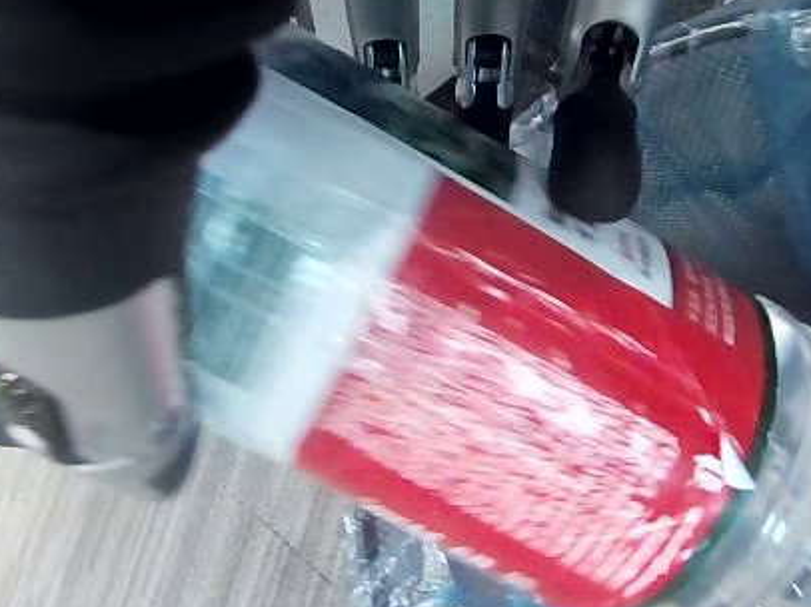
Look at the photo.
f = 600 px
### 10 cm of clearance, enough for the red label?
Yes

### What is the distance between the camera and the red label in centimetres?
8.5

